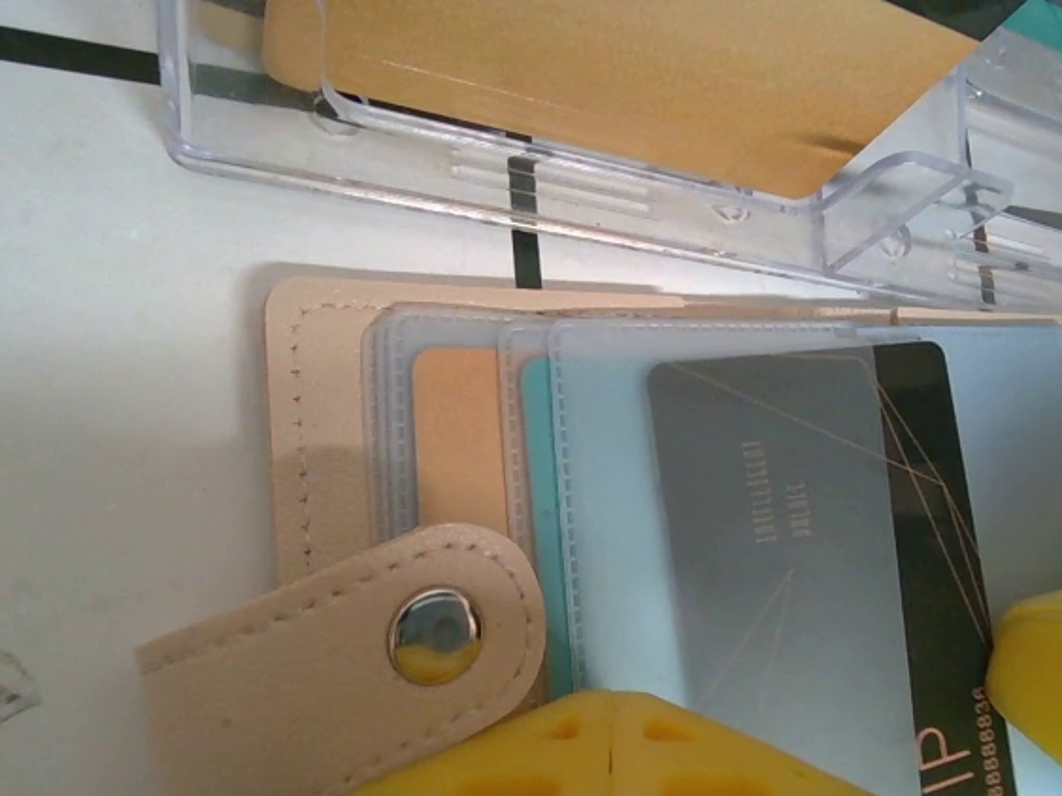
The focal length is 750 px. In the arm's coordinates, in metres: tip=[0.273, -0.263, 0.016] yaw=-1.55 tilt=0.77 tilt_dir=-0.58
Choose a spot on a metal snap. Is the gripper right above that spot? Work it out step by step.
Metal snap: pixel (434, 642)
Spot straight below the gripper: (580, 717)
Error right in the image ≈ -0.024 m
Error up in the image ≈ 0.011 m
Image right, in the arm's axes = (cos(yaw), sin(yaw)) = (cos(-1.55), sin(-1.55)) = (0.021, -1.000)
Image up, in the arm's axes = (-sin(yaw), cos(yaw)) = (1.000, 0.021)
Move = error right · image right + error up · image up = -0.024 · (0.021, -1.000) + 0.011 · (1.000, 0.021) = (0.010, 0.024) m
Target = tip + move = (0.273, -0.263) + (0.010, 0.024) = (0.283, -0.239) m
Distance to move = √(0.010² + 0.024²) = 0.026 m
Lined up (within 0.02 m)? 0.026 ≥ 0.02, so no
